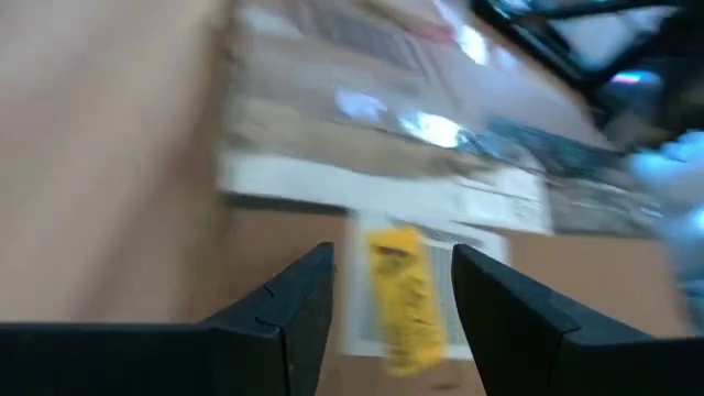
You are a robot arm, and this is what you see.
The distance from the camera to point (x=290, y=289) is 7.3 centimeters.
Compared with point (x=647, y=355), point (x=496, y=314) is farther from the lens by 3.6 centimeters.
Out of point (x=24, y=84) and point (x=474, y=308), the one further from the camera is point (x=24, y=84).
